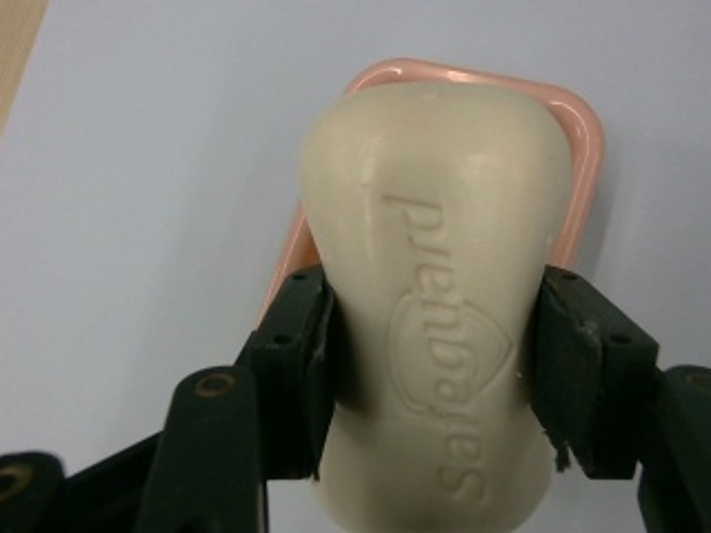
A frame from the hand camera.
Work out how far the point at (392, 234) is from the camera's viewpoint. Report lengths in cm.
Maybe 8 cm.
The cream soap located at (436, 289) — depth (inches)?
The cream soap located at (436, 289) sits about 3 in away.
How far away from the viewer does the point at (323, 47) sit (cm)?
Roughly 21 cm.
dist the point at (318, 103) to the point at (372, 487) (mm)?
Just about 160 mm.
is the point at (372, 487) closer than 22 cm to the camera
Yes.
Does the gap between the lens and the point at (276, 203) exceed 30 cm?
No.
